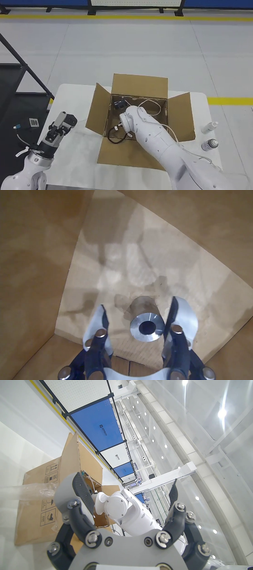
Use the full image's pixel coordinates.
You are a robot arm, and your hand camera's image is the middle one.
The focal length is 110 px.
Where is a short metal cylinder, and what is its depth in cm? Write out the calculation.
Pixel: (147, 328)
Edges: (131, 318), (162, 318)
Span in pixels = 162 - 131 = 31 px
Actual span ≈ 3.2 cm
Distance = focal length × actual span / span in pixels = 110 × 3.2 / 31 = 11.4 cm
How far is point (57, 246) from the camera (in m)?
0.10
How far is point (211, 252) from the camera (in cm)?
13.6
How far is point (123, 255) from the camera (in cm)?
13.8
